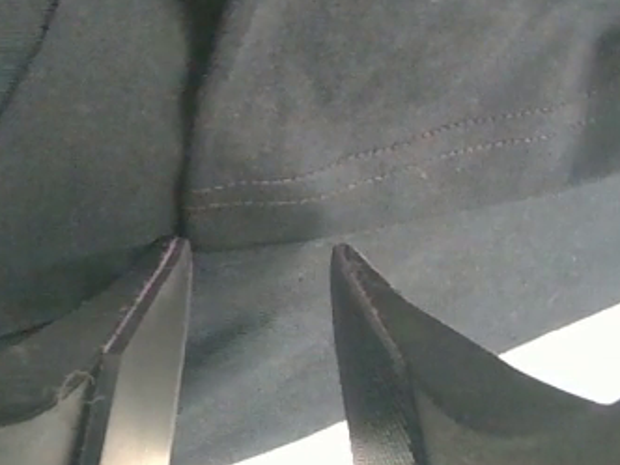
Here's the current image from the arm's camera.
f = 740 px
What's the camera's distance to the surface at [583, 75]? About 17cm from the camera.
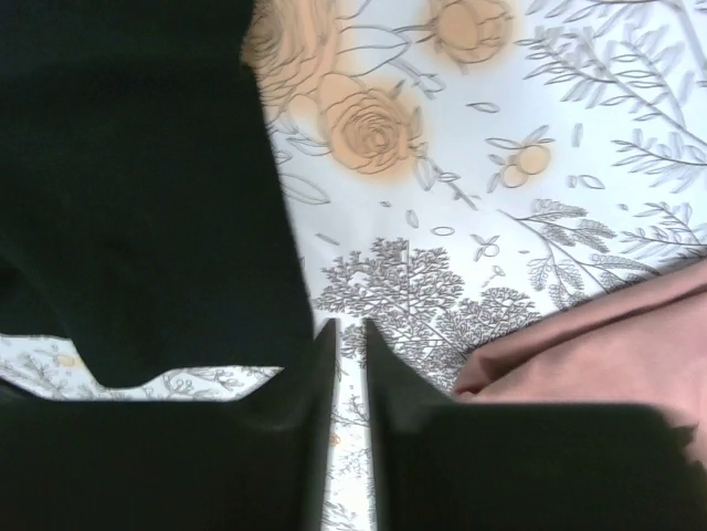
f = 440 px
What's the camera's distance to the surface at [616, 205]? About 14cm from the camera.
